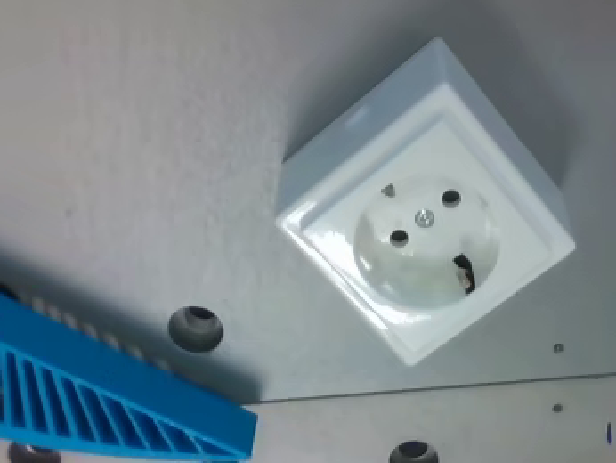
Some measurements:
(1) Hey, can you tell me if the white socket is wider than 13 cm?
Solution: nope
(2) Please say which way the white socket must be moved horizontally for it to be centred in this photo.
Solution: left
